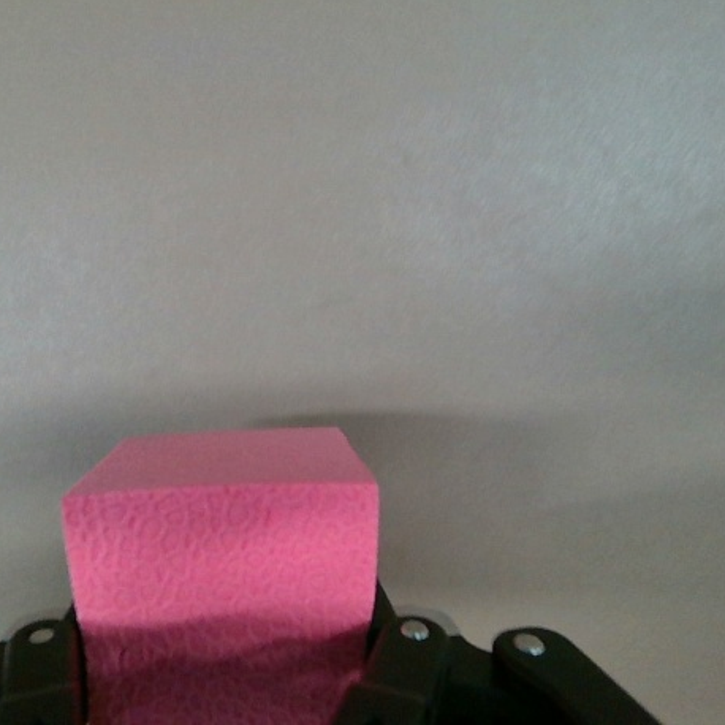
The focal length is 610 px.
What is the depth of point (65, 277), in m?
0.22
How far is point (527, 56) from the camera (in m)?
0.19
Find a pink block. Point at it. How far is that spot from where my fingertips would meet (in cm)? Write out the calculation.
Where the fingertips would meet: pixel (237, 570), depth ≈ 16.4 cm
Pink block: pixel (222, 546), depth ≈ 11.0 cm
Forward = object depth − fingertip depth = 11.0 − 16.4 = -5.4 cm
Right of the fingertips ≈ 0.1 cm
Down from the fingertips ≈ -2.4 cm
Straight-line distance = √(forward² + right² + down²) = √((-5.4)² + 0.1² + (-2.4)²) = 5.9 cm
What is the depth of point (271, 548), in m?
0.11
